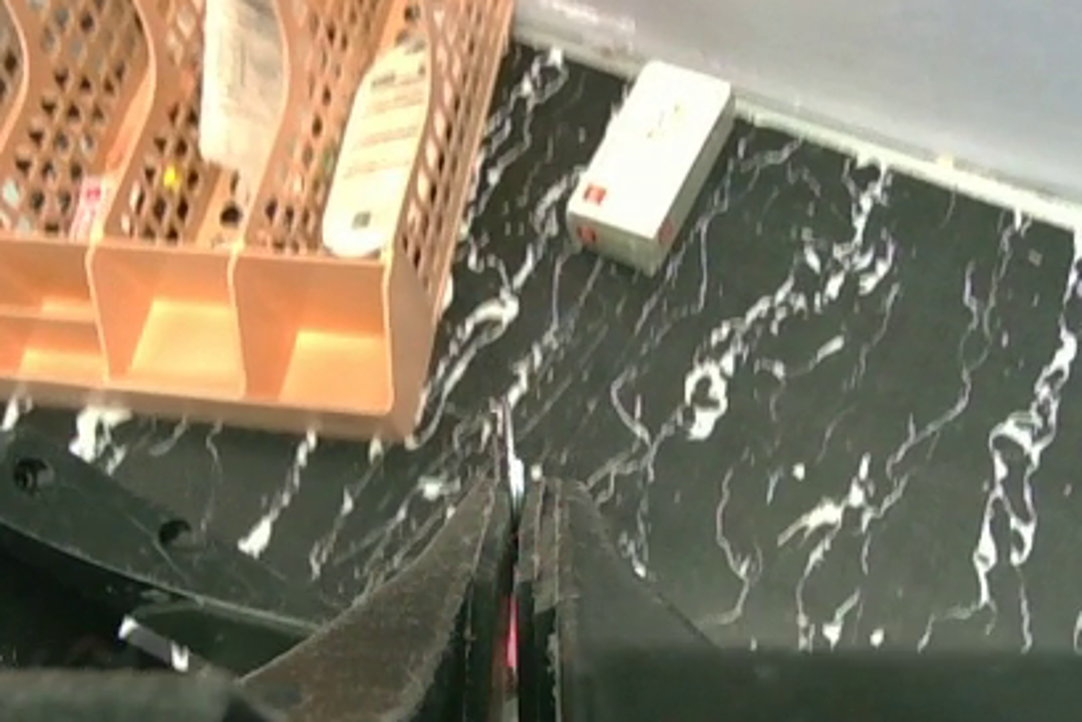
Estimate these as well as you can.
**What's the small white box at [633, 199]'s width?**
2.4 in or so.

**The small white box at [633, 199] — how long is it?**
About 4.7 in, I think.

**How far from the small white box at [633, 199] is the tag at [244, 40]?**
Estimated: 9.8 in.

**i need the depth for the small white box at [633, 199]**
It's roughly 22.6 in from the lens.

